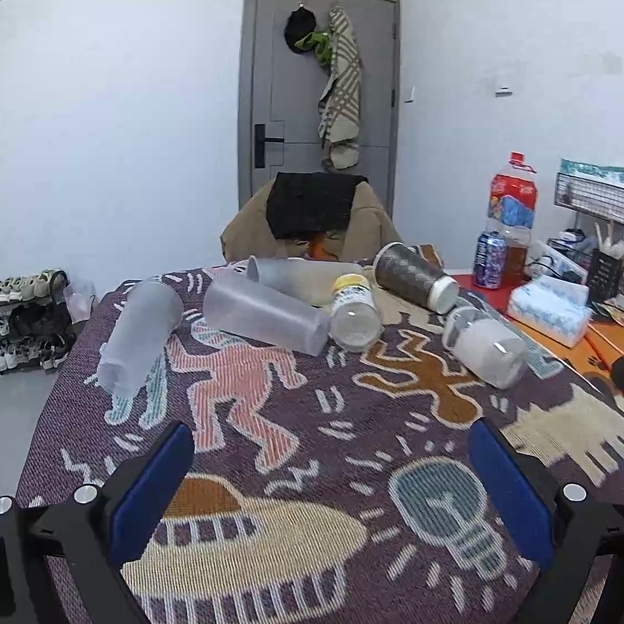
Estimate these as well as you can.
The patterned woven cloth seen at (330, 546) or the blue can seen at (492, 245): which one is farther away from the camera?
blue can
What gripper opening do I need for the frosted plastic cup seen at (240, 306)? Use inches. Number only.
2.7
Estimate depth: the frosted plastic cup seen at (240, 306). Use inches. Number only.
17.0
